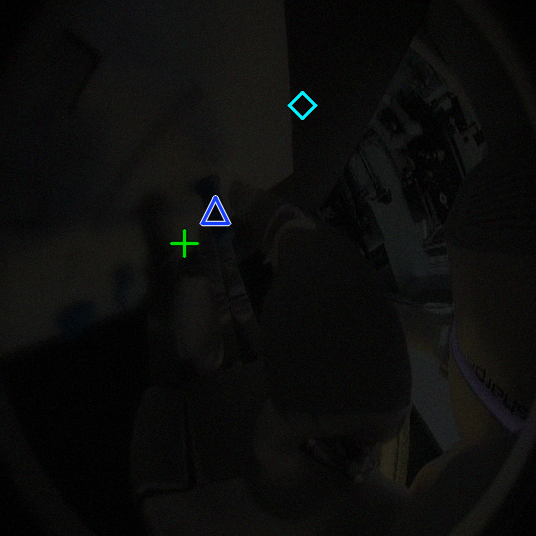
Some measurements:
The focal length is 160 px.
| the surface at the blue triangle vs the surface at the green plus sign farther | the surface at the green plus sign |
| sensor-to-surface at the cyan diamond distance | 11 centimetres |
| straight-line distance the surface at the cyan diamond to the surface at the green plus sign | 19 centimetres |
